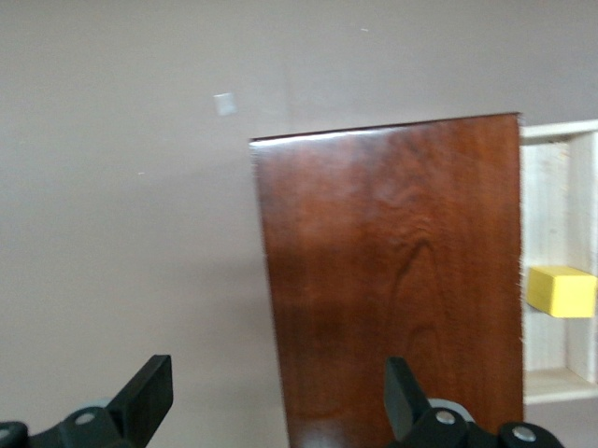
distance from fingertips to the yellow block?
15.2 inches
